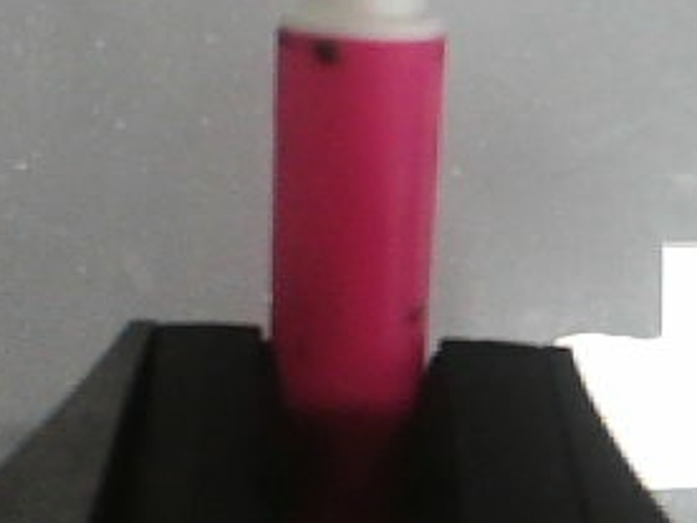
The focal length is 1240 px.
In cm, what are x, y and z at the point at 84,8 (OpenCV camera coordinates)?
(-2.8, -2.7, 13.1)

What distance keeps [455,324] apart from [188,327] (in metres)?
0.041

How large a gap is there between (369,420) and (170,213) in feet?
0.135

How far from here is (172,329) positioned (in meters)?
0.114

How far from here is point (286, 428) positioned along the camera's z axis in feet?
0.363

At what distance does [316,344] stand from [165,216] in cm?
3.8

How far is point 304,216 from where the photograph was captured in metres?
0.104

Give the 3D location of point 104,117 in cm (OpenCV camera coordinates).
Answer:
(-2.7, -1.6, 13.5)

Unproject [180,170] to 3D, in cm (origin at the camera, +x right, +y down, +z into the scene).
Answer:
(-1.9, -1.0, 13.7)

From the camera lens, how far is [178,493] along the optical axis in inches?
3.67

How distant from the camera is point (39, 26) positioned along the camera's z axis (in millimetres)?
131

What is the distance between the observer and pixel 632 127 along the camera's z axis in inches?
5.54

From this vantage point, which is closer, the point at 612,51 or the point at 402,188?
the point at 402,188

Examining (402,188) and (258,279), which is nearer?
(402,188)

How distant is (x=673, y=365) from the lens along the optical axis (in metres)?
0.150

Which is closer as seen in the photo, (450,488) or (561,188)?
(450,488)

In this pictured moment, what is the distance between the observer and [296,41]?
0.324 feet

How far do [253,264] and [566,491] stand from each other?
5.7 cm

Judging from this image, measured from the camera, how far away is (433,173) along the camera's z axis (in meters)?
0.105

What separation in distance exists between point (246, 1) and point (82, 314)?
0.040 metres

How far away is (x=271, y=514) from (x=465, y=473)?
0.049 ft
